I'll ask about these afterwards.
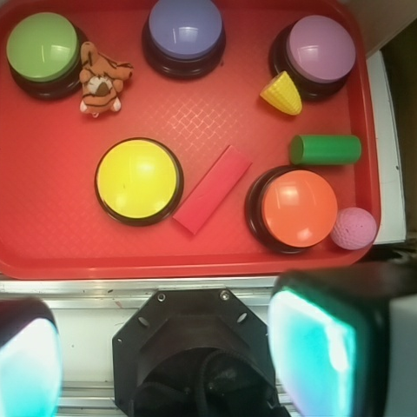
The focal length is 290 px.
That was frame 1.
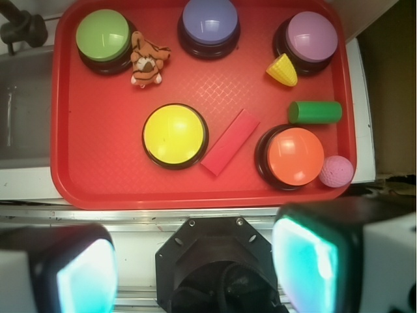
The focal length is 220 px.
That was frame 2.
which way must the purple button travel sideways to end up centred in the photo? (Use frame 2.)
left
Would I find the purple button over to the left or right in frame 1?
right
